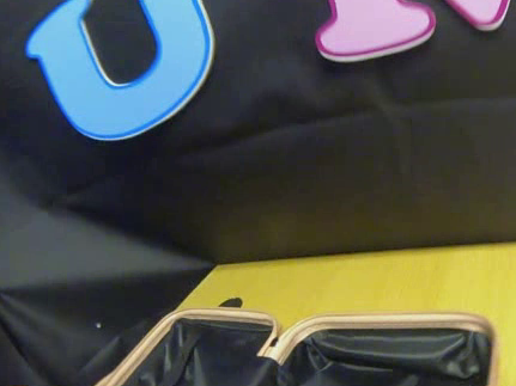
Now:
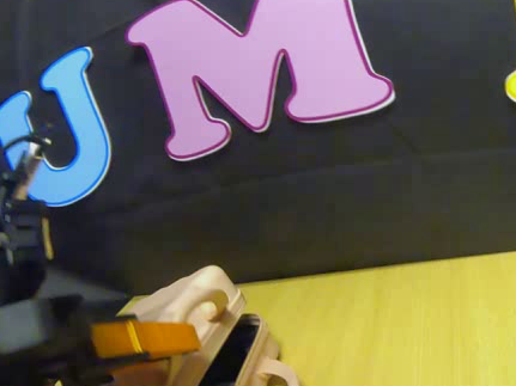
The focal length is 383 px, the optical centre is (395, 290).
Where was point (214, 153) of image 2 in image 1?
[402, 52]
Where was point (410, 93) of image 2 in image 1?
out of view
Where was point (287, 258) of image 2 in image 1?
[478, 221]
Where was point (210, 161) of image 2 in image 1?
[389, 66]
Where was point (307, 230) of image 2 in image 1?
out of view
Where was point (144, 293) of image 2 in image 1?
[236, 262]
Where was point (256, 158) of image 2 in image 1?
[467, 69]
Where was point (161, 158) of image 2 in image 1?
[301, 60]
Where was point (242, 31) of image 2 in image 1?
out of view
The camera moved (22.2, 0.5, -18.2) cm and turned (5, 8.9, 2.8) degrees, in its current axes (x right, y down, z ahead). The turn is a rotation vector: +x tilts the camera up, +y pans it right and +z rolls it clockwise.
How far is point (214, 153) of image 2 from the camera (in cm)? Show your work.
Same point in image 1: (402, 52)
Lens distortion: too large to triangulate
Estimated depth ≈ 50.7 cm
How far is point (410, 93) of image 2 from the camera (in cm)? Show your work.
Same point in image 1: out of view, so can't triangulate
Estimated depth ≈ 45.7 cm
